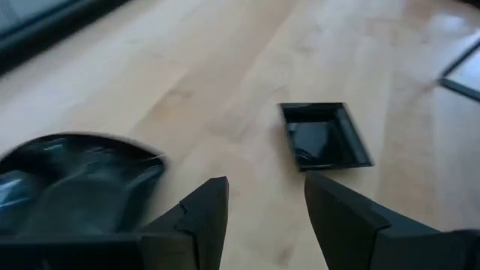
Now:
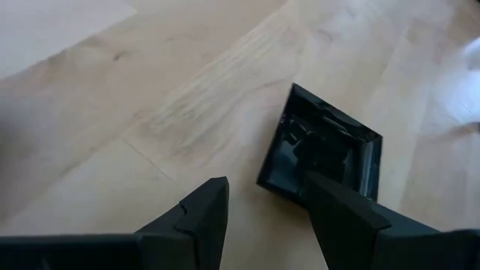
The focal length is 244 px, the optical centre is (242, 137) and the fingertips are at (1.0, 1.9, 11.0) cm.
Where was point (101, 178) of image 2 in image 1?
[200, 160]
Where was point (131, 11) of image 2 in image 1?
[185, 70]
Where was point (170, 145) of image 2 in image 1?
[230, 136]
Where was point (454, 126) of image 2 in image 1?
[418, 86]
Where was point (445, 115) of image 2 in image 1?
[409, 80]
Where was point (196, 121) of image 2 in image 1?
[240, 120]
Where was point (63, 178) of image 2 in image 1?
[181, 164]
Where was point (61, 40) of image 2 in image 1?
[153, 95]
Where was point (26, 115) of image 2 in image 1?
[154, 138]
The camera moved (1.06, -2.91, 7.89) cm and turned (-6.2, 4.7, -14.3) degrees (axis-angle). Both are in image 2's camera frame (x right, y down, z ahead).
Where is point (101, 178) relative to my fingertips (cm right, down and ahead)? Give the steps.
In image 1: (200, 160)
Lens distortion: small
Without the rotation = (200, 160) rotated by (6.2, -4.7, 14.3) degrees = (178, 120)
Shift in x = 178 - 101 = 77 px
Pixels from centre = 178 - 242 = -64 px
Depth = (focal length * move right - pixels from centre * move ahead) / shift = (244 * 1.06 - (-64) * 7.89) / 77 = (258.64 - (-504.96)) / 77 = 763.6 / 77 = 9.9 cm
Right of the camera = (x - centre x) * depth / focal length = (101 - 242) * 9.9 / 244 = -5.7 cm
Down from the camera = (y - centre y) * depth / focal length = (178 - 137) * 9.9 / 244 = 1.7 cm
Offset = (right, down, depth) - fingertips = (-5.7, 1.7, 9.9) - (1.0, 1.9, 11.0) = (-6.7, -0.2, -1.1) cm
Between the fingers? no
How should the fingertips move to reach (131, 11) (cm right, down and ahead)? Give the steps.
In image 1: (185, 70)
Lens distortion: small
Without the rotation = (185, 70) rotated by (6.2, -4.7, 14.3) degrees = (184, 24)
Shift in x = 184 - 131 = 53 px
Pixels from centre = 184 - 242 = -58 px
Depth = (focal length * move right - pixels from centre * move ahead) / shift = (244 * 1.06 - (-58) * 7.89) / 53 = (258.64 - (-457.62)) / 53 = 716.26 / 53 = 13.5 cm
Right of the camera = (x - centre x) * depth / focal length = (131 - 242) * 13.5 / 244 = -6.1 cm
Down from the camera = (y - centre y) * depth / focal length = (11 - 137) * 13.5 / 244 = -7.0 cm
Offset = (right, down, depth) - fingertips = (-6.1, -7.0, 13.5) - (1.0, 1.9, 11.0) = (-7.1, -8.9, 2.5) cm
Between the fingers? no
